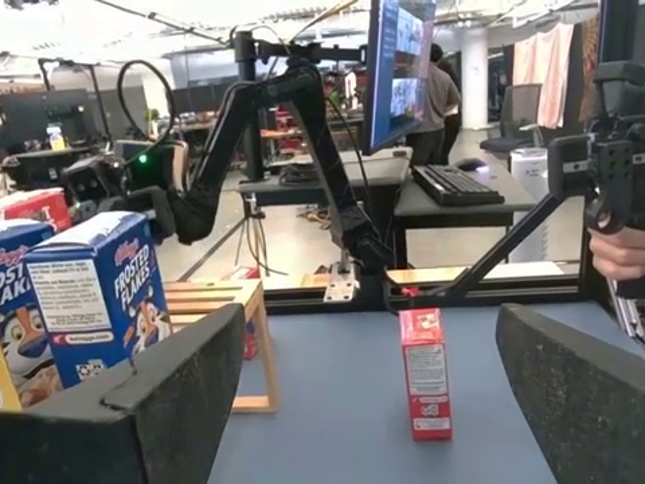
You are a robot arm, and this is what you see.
Which of the blue cereal box at pixel (92, 266) and the small red cardboard cereal box at pixel (423, 340) is at the greater distance from the camera?
the small red cardboard cereal box
Actual length of the small red cardboard cereal box at pixel (423, 340), please. (Unit: cm)
roughly 13.3 centimeters
Determine whether the small red cardboard cereal box at pixel (423, 340) is narrower than 2.4 centimeters. Reply YES or NO.
NO
